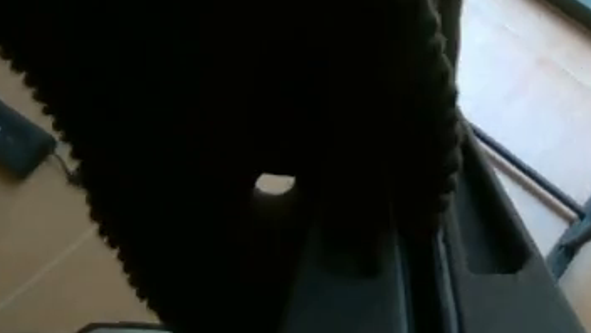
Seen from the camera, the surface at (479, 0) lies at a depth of 1.26 m.
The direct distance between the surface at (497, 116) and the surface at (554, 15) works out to 0.31 m.
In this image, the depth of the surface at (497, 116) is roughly 1.16 m.
